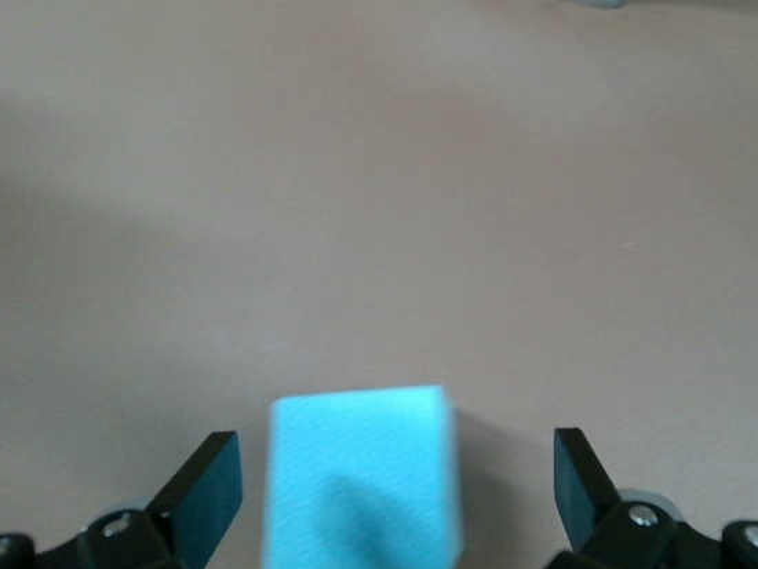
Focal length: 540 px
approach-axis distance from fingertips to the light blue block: 8 millimeters.
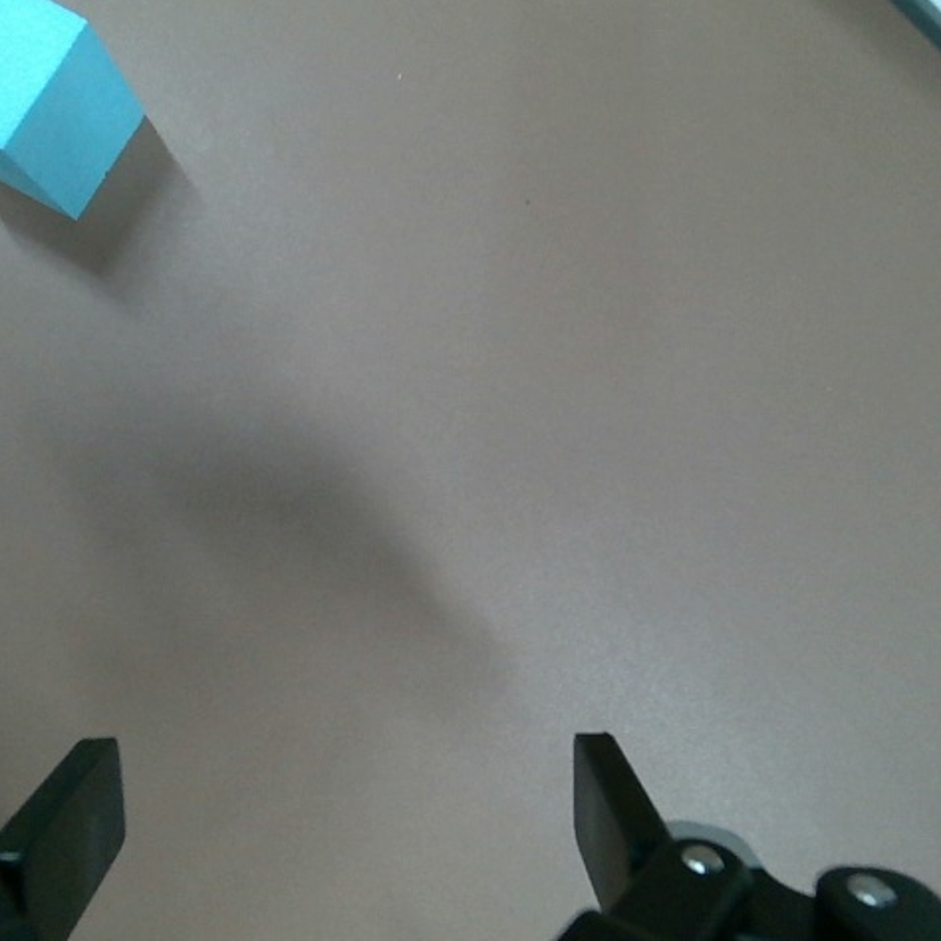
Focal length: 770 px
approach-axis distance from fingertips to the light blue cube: 142 millimeters.
